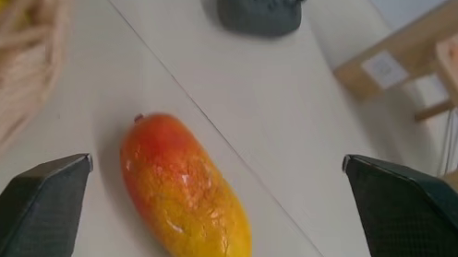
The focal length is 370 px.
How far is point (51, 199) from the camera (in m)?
0.074
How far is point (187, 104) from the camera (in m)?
0.290
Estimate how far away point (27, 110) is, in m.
0.180
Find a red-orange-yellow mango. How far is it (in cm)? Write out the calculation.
Location: (185, 203)
Edge pixels: (150, 231), (224, 179)
Span in the image = √((224 − 150)² + (231 − 179)²) = 90 px
Physical span ≈ 5.4 cm
Depth = focal length × physical span / span in the image = 370 × 5.4 / 90 = 22.2 cm
